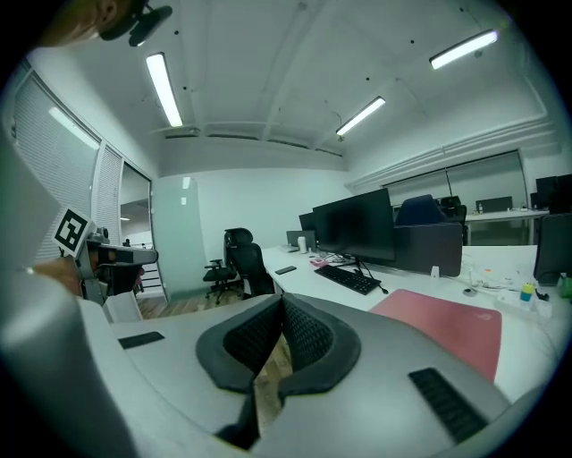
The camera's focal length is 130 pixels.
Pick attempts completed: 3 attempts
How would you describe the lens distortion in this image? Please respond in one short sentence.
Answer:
The image shows strong wide-angle, fisheye-style distortion with dark, rounded corners.
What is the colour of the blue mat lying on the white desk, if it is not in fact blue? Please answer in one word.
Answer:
Pink
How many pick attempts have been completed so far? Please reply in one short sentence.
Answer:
A total of 3 attempts have been completed.
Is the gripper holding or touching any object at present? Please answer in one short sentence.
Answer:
The gripper does not appear to be holding or touching any object.
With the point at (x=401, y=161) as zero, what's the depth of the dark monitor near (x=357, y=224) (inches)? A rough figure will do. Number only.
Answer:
-60
